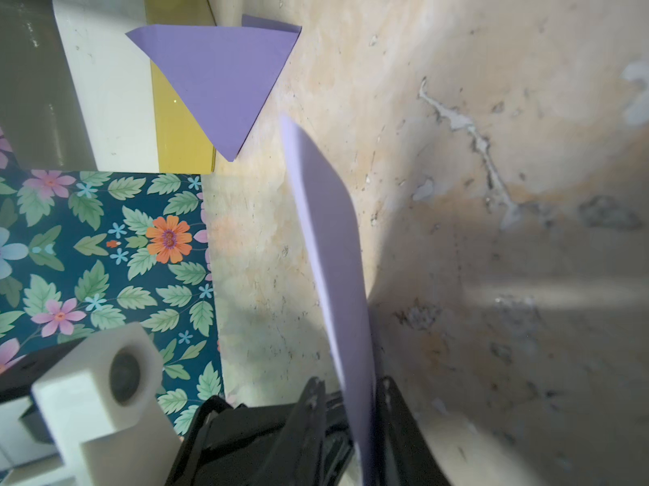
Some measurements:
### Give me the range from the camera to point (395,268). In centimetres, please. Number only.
11.5

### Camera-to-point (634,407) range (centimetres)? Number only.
5.6

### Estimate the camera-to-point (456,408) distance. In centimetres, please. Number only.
9.5

